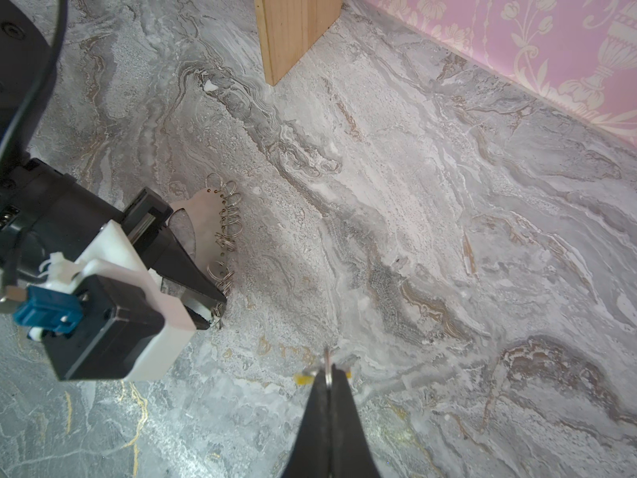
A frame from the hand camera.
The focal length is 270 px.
Is the point at <124, 395> more remote from the camera than the point at <420, 152>? Return a boolean.
False
Where along the depth axis is the point at <349, 333>, counting from the camera? Measure in cm. No need to be exact. Don't use digits.
Twenty-eight centimetres
Given 21 centimetres, is the point at <433, 195> nearer the camera than that? Return a boolean.
False
At what distance from the camera does the point at <628, 358> appear? Measure in cm. No need to be exact. Don't use digits.
Twenty-eight centimetres
Using depth, how far is the point at <349, 333> from the point at <420, 152>? Measure in cm. No need to be exact. Don't use digits.
Twenty-four centimetres
Depth to the point at <307, 238>, please. Measure in cm. No need to be exact. Don't use digits.
Thirty-one centimetres
Depth to the point at <143, 181>, please. Measure in cm. No need to be exact. Don't use digits.
Thirty-three centimetres
